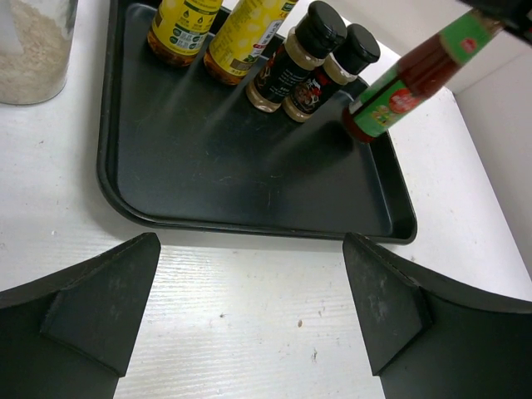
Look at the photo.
Prompt: Please check if the fingers are aligned to the black tray at [191, 158] within 3.5 cm.
Response: no

Prompt: Estimate how much forward motion is left before the fingertips draw level with the yellow-labelled condiment bottle at [243, 37]. Tell me briefly.
Response: 19.9 cm or so.

Prompt: depth of the jar at [36, 27]
Tell me briefly.
Response: 16.2 cm from the camera.

